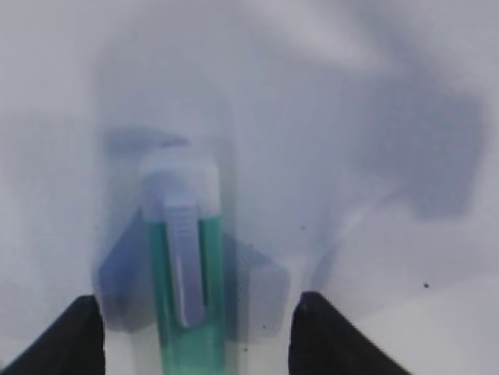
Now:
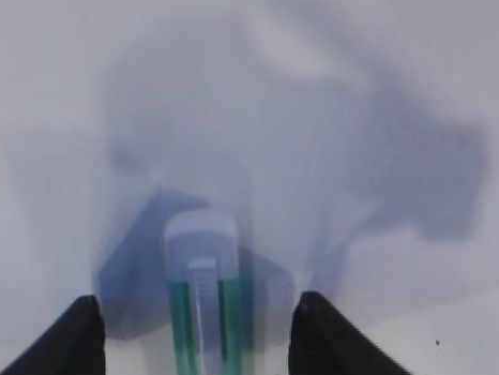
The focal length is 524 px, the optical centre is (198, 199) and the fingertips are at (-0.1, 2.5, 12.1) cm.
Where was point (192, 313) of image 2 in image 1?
[171, 258]
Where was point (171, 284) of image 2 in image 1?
[149, 227]
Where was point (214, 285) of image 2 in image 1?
[194, 225]
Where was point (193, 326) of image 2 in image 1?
[172, 273]
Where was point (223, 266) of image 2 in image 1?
[203, 204]
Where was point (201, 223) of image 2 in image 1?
[180, 158]
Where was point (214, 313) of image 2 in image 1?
[194, 255]
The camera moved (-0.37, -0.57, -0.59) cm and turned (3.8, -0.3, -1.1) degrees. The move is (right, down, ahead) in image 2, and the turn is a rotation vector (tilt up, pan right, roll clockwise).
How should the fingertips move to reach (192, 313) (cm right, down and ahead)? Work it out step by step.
Match in image 1: (171, 258)
Lens distortion: small
Corrected for the turn = (171, 258) rotated by (-3.8, 0.3, 1.1) degrees = (172, 293)
Disparity in x = 172 - 192 = -20 px
Pixels from centre = 172 - 198 = -26 px
Depth = (focal length · move right - pixels from centre · move ahead) / disparity = (524 · (-0.37) - (-26) · (-0.59)) / (-20) = (-193.88 - 15.34) / (-20) = -209.22 / (-20) = 10.5 cm
Right of the camera = (x - centre x) · depth / focal length = (192 - 198) · 10.5 / 524 = -0.1 cm
Down from the camera = (y - centre y) · depth / focal length = (313 - 199) · 10.5 / 524 = 2.3 cm
Offset = (right, down, depth) - fingertips = (-0.1, 2.3, 10.5) - (-0.1, 2.5, 12.1) = (0.0, -0.2, -1.6) cm
Would closing now pinch that exact spot? yes
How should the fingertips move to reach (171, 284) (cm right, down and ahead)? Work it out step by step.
Match in image 1: (149, 227)
Lens distortion: small
Corrected for the turn = (149, 227) rotated by (-3.8, 0.3, 1.1) degrees = (151, 261)
Disparity in y = 261 - 284 = -23 px
Pixels from centre = 261 - 199 = 62 px
Depth = (focal length · move down - pixels from centre · move ahead) / disparity = (524 · (-0.57) - 62 · (-0.59)) / (-23) = (-298.68 - (-36.58)) / (-23) = -262.1 / (-23) = 11.4 cm
Right of the camera = (x - centre x) · depth / focal length = (171 - 198) · 11.4 / 524 = -0.6 cm
Down from the camera = (y - centre y) · depth / focal length = (284 - 199) · 11.4 / 524 = 1.8 cm
Offset = (right, down, depth) - fingertips = (-0.6, 1.8, 11.4) - (-0.1, 2.5, 12.1) = (-0.5, -0.7, -0.7) cm
Would closing now pinch that exact spot? yes
